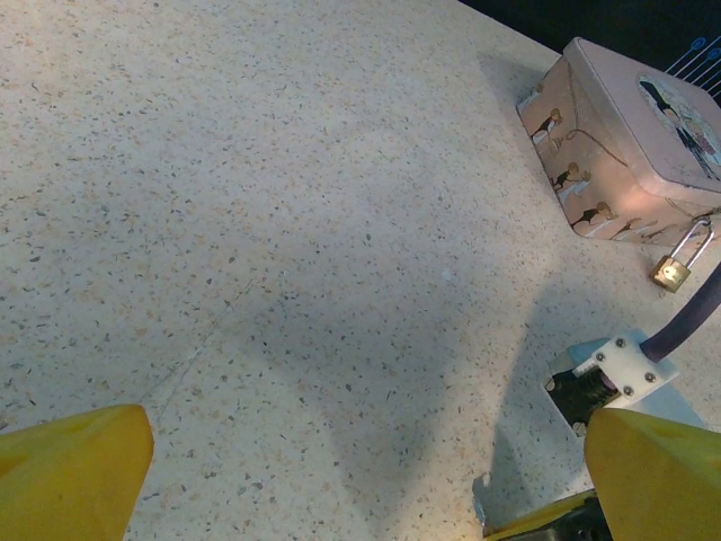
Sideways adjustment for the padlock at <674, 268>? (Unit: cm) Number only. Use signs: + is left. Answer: -29.5
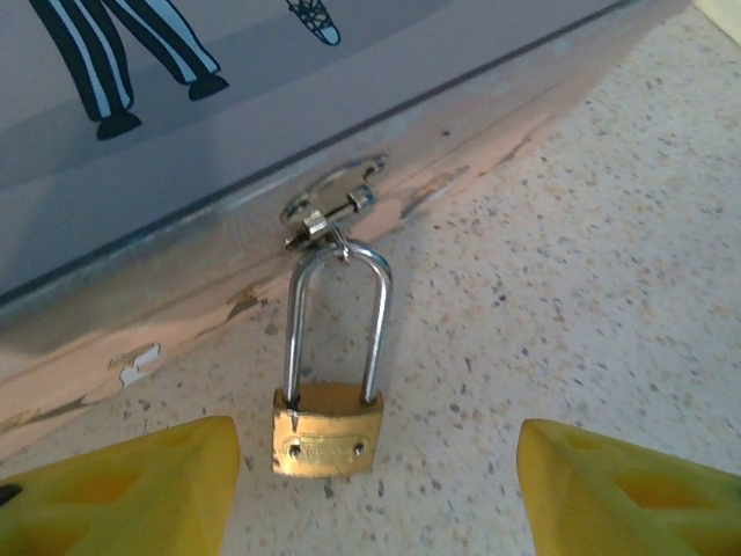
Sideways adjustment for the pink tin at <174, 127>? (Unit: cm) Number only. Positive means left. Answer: 3.2
